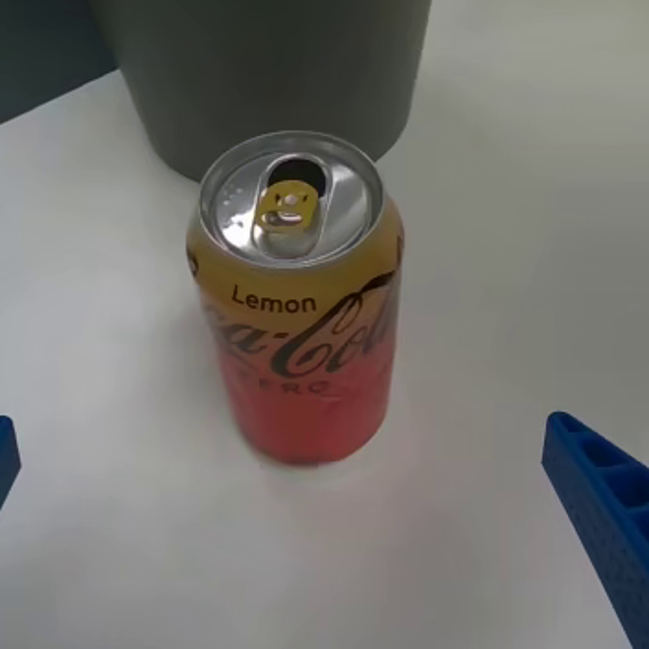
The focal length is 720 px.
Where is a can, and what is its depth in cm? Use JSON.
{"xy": [296, 269], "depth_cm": 19.1}
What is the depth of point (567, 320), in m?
0.311
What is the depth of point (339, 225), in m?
0.201
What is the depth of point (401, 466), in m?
0.273
